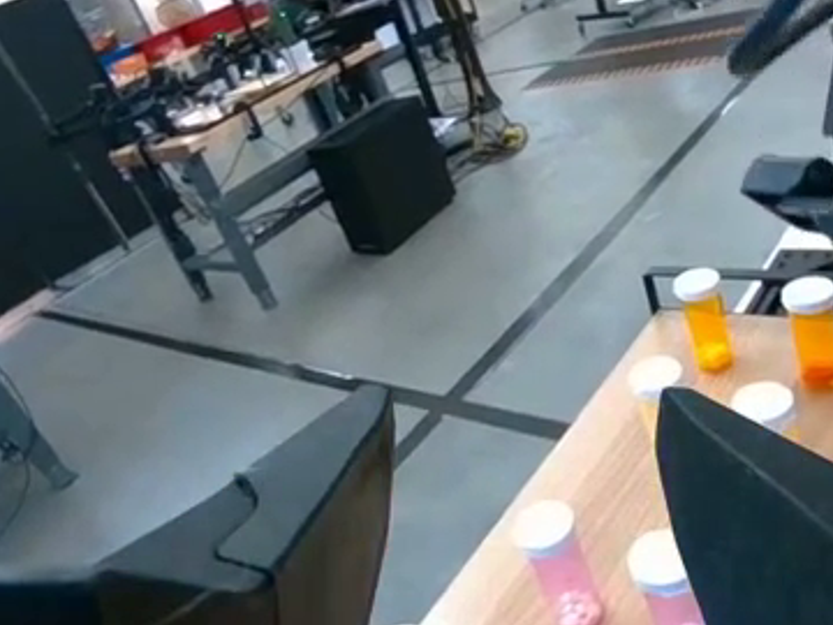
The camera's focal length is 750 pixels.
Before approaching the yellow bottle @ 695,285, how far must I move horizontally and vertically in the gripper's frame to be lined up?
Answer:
right by 0.120 m / down by 0.091 m
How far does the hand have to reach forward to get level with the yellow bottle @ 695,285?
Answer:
0.321 m
